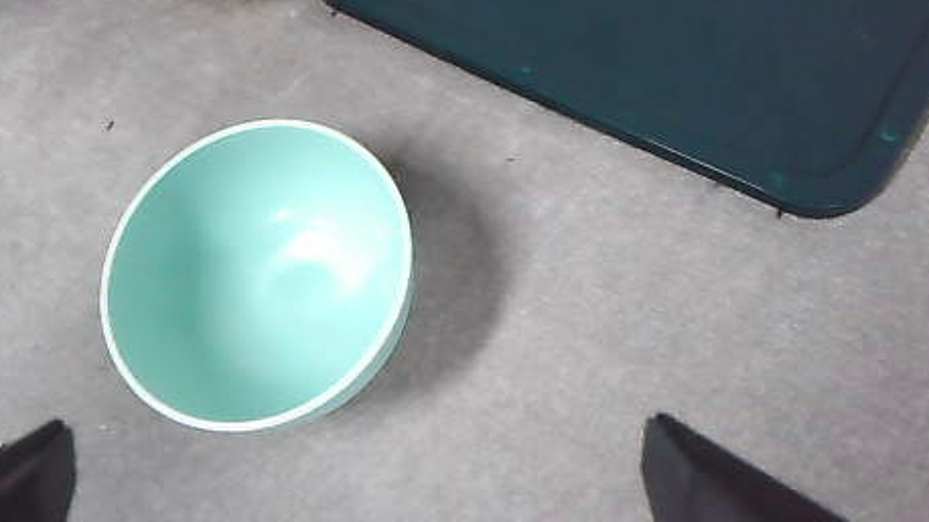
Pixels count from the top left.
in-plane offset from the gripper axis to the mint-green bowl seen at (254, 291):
Left: 4 centimeters; down: 9 centimeters
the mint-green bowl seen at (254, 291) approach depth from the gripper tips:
24 centimeters
